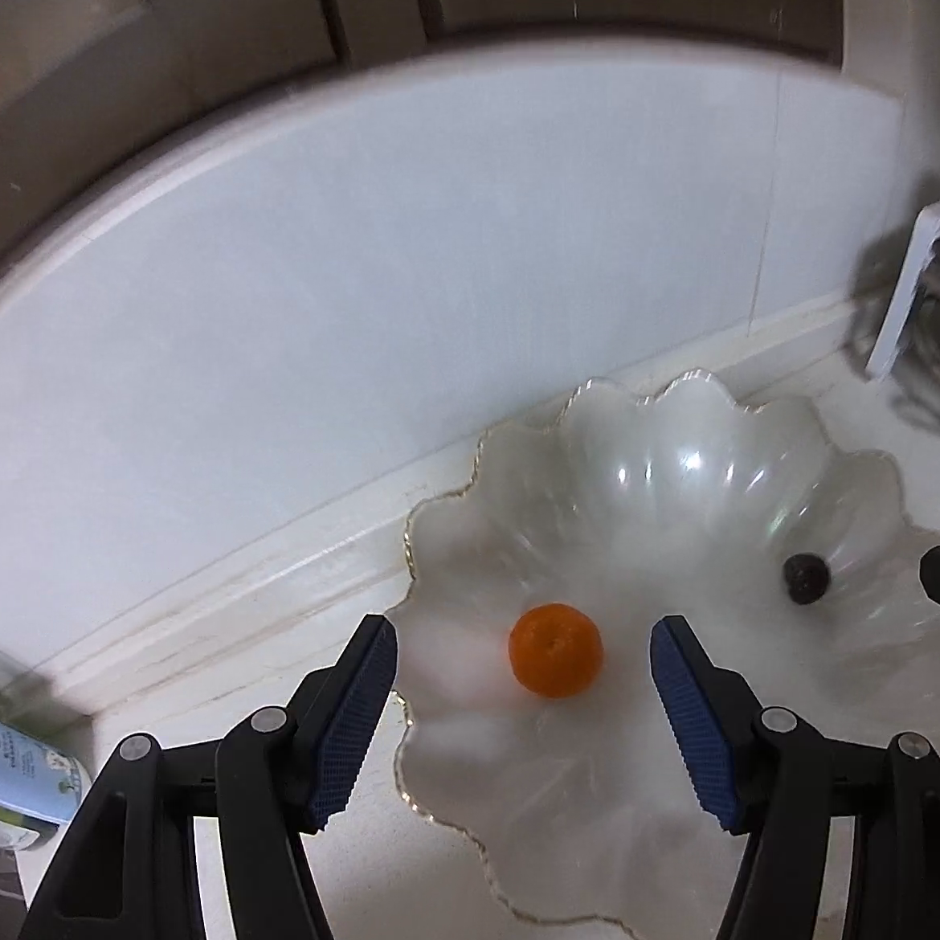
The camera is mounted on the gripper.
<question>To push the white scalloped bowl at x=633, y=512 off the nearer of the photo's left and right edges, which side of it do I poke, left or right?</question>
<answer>Left.</answer>
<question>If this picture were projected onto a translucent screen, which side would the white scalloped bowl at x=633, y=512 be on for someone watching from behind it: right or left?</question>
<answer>Left.</answer>
